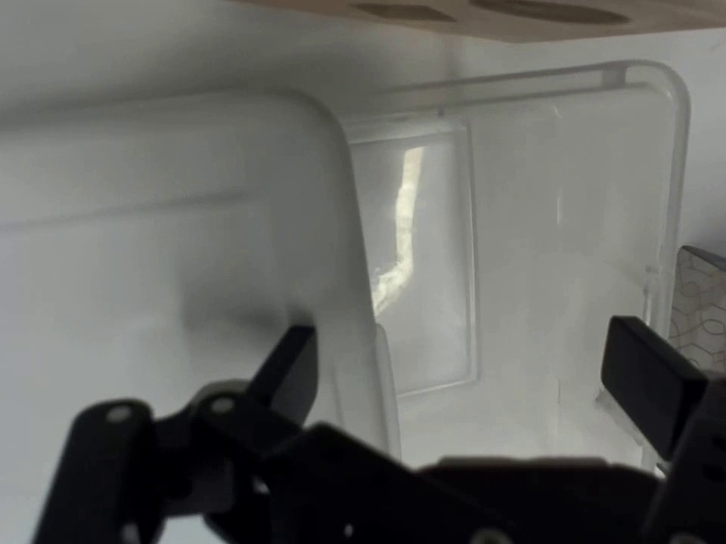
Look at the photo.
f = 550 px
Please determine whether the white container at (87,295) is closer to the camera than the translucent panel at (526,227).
Yes.
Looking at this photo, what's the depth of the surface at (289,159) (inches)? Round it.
About 6 inches.
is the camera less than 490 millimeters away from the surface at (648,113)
Yes.
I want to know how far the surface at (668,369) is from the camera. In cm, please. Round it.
Somewhere near 13 centimeters.
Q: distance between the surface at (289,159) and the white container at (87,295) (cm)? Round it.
approx 6 centimeters
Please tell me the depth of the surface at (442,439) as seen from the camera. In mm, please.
It's roughly 334 millimeters from the lens.
